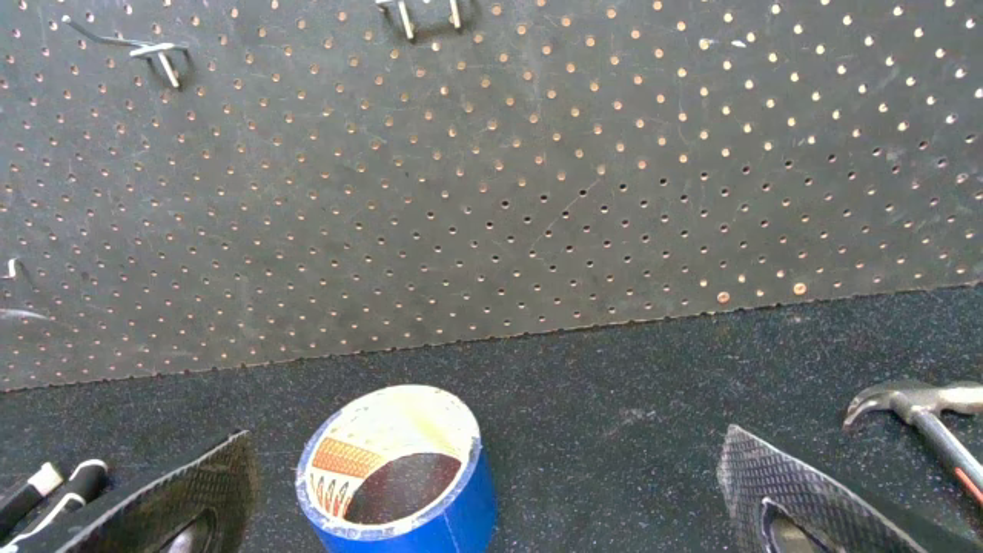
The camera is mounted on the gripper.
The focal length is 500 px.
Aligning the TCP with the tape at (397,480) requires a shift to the left.
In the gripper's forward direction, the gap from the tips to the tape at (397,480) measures 12 cm.
